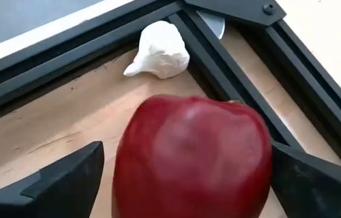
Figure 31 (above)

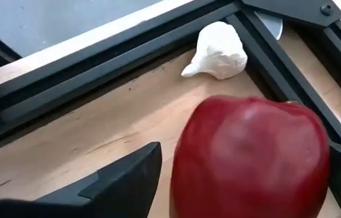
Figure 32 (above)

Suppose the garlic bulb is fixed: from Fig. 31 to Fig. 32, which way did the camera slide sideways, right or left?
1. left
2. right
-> 1. left
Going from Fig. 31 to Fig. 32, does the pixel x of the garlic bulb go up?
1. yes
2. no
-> 1. yes
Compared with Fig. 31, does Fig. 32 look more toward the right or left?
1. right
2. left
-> 2. left
